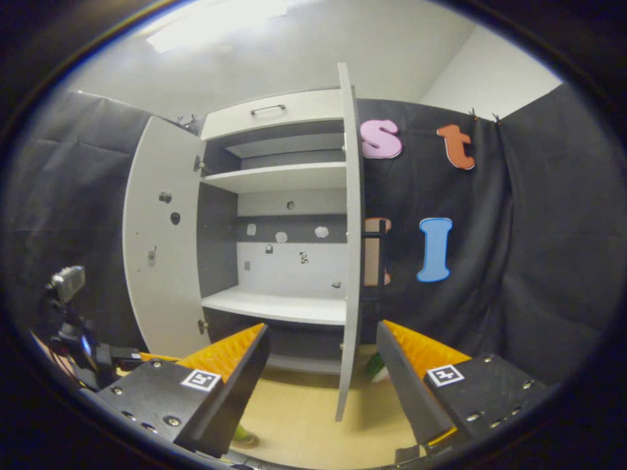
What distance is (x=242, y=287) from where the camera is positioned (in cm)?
80.4

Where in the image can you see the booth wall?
(521, 248)

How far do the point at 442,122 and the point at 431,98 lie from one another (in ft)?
4.846

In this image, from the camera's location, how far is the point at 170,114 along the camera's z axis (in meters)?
0.964

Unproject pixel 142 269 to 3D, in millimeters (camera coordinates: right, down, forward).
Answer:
(-403, 89, 362)

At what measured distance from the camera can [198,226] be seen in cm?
59.0

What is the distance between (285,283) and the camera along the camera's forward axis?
79.2cm

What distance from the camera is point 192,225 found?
1.816ft

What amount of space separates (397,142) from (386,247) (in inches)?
20.12

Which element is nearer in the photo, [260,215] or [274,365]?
[274,365]

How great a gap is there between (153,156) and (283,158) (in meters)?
0.519

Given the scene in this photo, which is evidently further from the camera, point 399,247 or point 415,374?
point 399,247

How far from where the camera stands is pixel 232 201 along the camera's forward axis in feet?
2.548

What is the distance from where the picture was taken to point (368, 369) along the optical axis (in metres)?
0.592

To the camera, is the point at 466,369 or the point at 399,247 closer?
the point at 466,369

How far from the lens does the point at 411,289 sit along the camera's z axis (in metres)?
0.778

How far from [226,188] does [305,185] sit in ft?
0.977

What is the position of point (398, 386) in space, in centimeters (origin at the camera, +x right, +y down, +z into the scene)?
(4.6, 9.4, 7.8)
